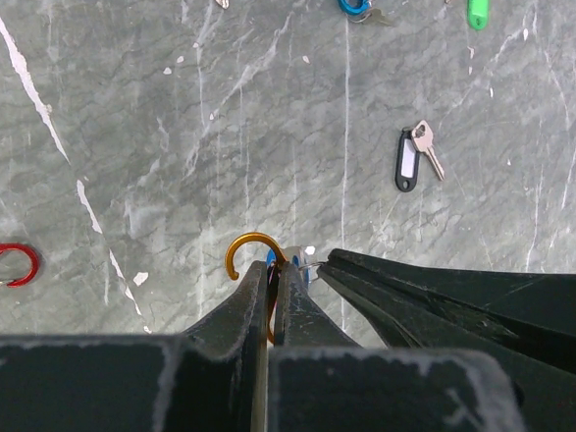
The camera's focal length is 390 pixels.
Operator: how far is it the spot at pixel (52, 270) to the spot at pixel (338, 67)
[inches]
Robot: 8.7 inches
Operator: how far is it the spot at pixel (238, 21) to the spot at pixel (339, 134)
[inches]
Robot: 3.9 inches
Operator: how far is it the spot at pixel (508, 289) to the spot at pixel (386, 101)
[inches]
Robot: 8.5 inches
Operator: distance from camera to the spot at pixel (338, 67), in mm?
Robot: 275 millimetres
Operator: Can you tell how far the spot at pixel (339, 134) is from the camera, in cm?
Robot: 27.7 centimetres
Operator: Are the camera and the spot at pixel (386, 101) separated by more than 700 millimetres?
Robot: No
